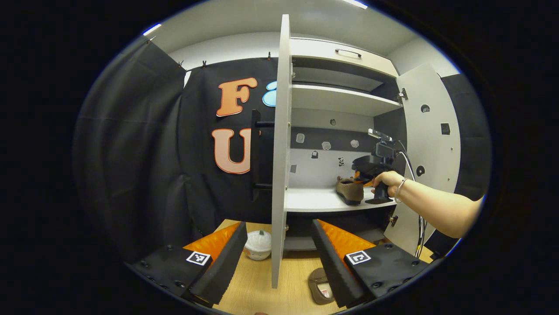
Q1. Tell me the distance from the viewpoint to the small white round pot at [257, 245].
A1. 46.5 centimeters, roughly.

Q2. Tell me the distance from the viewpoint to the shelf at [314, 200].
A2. 50.3 centimeters, roughly.

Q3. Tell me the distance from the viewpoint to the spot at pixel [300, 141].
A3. 71.4 centimeters, roughly.

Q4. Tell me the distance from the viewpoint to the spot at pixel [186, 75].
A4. 82.2 centimeters, roughly.

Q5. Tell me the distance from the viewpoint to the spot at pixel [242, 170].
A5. 86.3 centimeters, roughly.

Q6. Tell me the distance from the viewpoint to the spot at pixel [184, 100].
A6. 81.5 centimeters, roughly.

